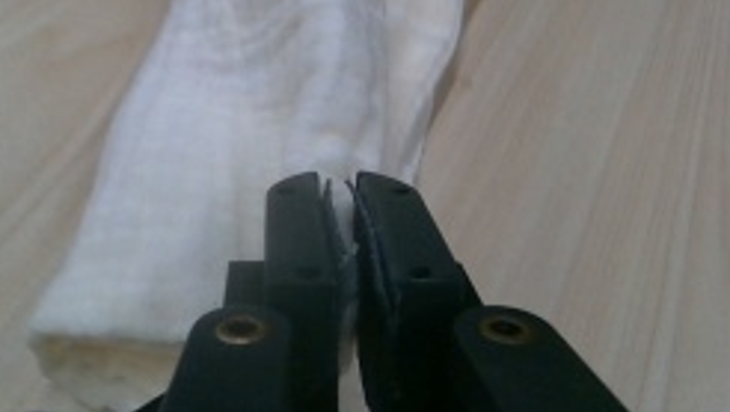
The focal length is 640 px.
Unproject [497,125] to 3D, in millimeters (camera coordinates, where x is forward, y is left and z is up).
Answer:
(178, -35, 22)

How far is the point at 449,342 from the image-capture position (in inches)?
2.99

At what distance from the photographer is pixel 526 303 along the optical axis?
15.0cm

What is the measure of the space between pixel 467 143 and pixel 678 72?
7.5 cm

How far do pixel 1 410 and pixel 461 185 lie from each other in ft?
0.376

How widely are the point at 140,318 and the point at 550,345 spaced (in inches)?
2.51

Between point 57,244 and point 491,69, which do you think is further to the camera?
point 491,69

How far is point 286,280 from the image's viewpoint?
7.7 centimetres

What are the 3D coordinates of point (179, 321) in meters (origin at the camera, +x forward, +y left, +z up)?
(0.103, 0.031, -0.019)

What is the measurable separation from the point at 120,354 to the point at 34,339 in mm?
22

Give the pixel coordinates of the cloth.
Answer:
(271, 81)

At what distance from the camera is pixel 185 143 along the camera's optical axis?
0.454ft

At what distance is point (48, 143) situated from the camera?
15.0 centimetres

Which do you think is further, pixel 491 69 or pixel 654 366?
pixel 491 69

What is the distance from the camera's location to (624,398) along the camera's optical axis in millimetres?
143

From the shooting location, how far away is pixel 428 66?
179mm

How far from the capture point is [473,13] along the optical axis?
7.94 inches
